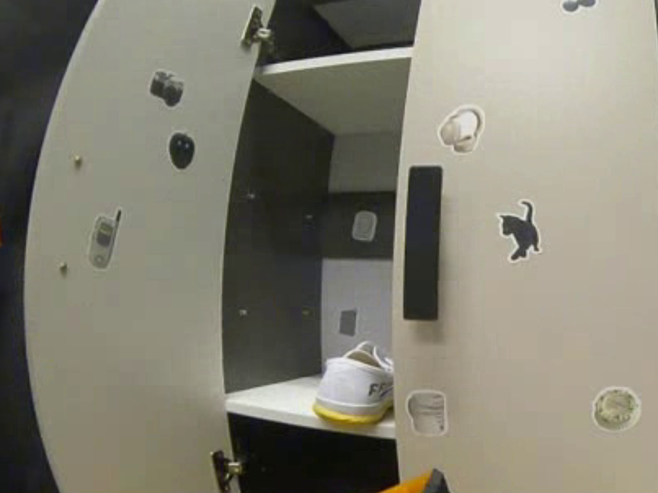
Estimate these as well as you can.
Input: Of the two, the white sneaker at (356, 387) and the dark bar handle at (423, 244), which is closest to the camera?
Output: The dark bar handle is the nearer one.
